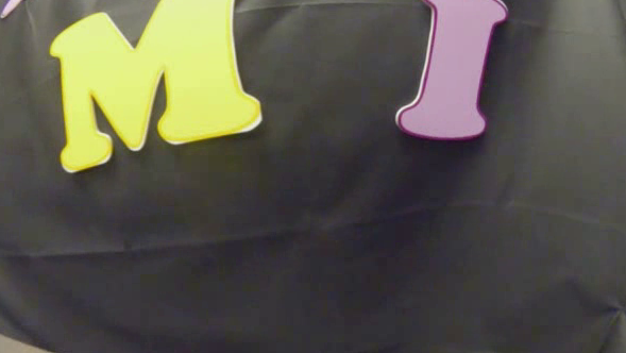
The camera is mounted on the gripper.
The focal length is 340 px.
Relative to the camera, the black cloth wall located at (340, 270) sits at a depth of 53.8 cm.
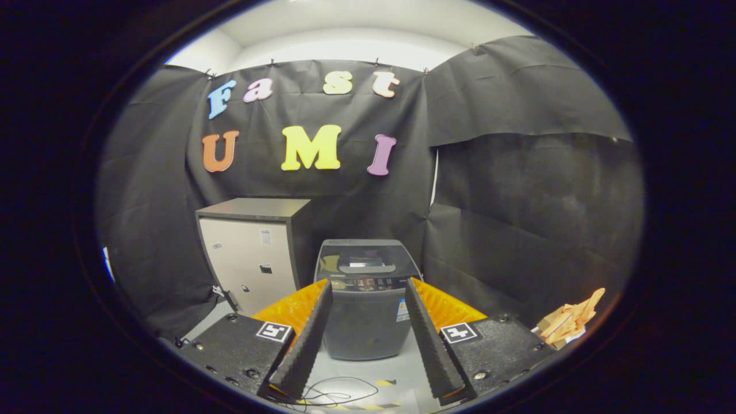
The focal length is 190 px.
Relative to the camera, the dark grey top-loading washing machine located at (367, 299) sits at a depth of 54.3 cm.
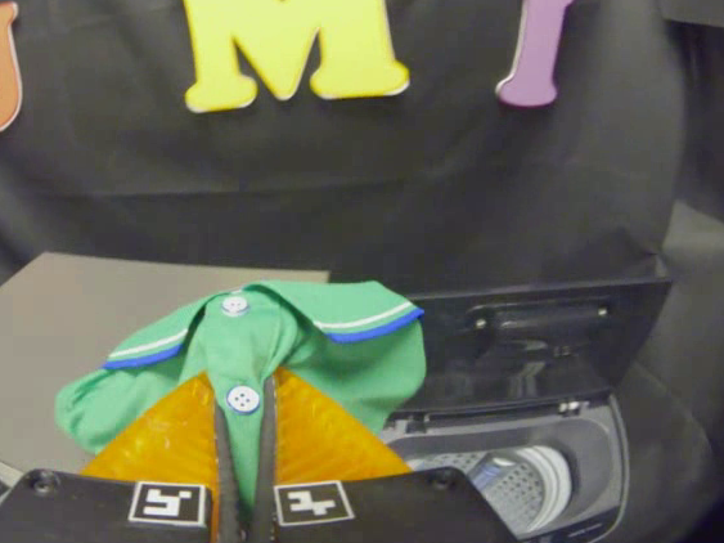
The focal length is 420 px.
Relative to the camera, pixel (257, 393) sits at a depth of 12.3 cm.
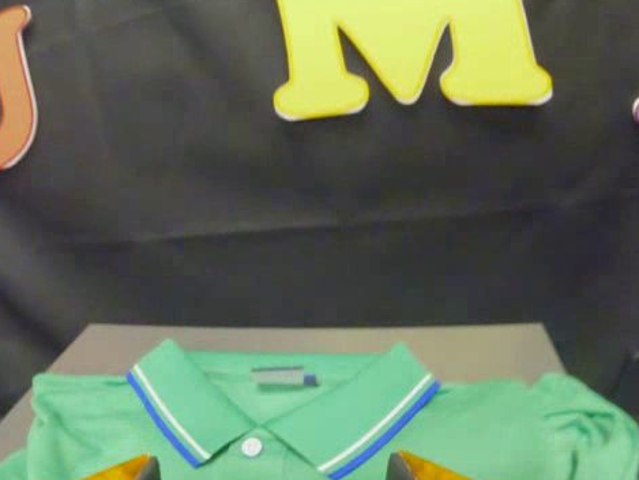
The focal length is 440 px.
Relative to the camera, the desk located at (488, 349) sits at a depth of 27.4 cm.
